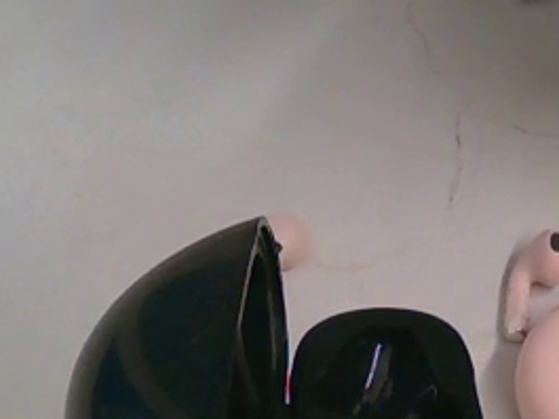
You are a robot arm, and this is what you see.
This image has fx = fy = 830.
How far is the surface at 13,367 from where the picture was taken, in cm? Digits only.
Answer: 23.1
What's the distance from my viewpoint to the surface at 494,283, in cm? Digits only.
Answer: 22.8
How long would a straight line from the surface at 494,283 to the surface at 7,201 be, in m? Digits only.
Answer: 0.150
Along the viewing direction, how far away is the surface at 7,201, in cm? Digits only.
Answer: 26.8
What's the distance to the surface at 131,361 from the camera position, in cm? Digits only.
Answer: 7.5
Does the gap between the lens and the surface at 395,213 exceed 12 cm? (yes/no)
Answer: Yes
